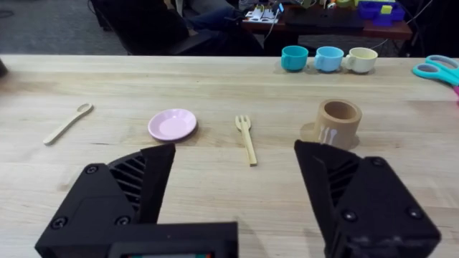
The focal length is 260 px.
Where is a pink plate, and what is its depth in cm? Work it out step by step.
Pixel: (172, 125)
Opposite edges: (147, 126), (195, 123)
Apparent size = √((195 - 147)² + (126 - 123)²) = 48 px
True size ≈ 7.8 cm
Depth = focal length × true size / apparent size = 260 × 7.8 / 48 = 42.2 cm
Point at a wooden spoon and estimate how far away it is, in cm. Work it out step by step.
Pixel: (67, 122)
Opposite edges: (44, 144), (91, 103)
Apparent size = √((91 - 44)² + (144 - 103)²) = 62 px
True size ≈ 10.9 cm
Depth = focal length × true size / apparent size = 260 × 10.9 / 62 = 45.7 cm
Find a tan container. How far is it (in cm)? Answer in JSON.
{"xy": [338, 122], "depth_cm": 35.6}
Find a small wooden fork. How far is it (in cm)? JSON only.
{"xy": [247, 138], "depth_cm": 41.0}
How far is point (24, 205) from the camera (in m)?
0.332
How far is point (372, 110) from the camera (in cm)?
46.6
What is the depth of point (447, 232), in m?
0.291
